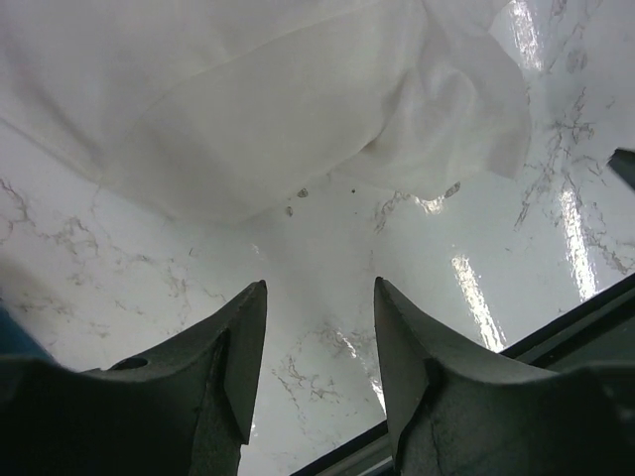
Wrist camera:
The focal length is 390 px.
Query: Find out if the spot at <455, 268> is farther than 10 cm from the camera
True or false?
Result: true
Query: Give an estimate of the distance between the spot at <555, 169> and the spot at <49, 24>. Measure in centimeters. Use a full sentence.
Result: A string stretched from the spot at <555, 169> to the spot at <49, 24> would measure 26.4 cm.
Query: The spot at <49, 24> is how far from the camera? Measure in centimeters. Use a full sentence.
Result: The spot at <49, 24> sits 15.3 cm from the camera.
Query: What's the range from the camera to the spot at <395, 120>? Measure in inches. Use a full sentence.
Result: From the lens, the spot at <395, 120> is about 7.8 in away.
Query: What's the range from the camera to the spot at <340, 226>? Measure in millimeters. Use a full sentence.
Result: The spot at <340, 226> has a depth from the camera of 216 mm.
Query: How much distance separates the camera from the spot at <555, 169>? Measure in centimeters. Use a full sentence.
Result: The spot at <555, 169> lies at roughly 23.1 cm from the camera.
